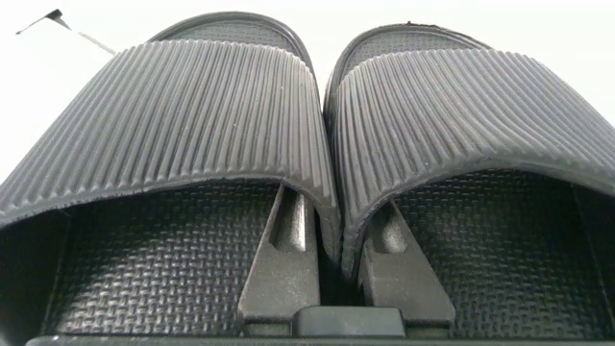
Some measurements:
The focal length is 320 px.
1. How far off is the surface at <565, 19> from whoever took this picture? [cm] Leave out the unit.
27.7
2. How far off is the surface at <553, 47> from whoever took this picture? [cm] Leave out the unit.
29.5
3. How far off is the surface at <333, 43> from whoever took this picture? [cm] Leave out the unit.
31.5
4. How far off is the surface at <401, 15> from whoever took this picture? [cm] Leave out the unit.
33.5
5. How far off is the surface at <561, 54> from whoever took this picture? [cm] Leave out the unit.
29.5
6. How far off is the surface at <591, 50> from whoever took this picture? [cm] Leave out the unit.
28.2
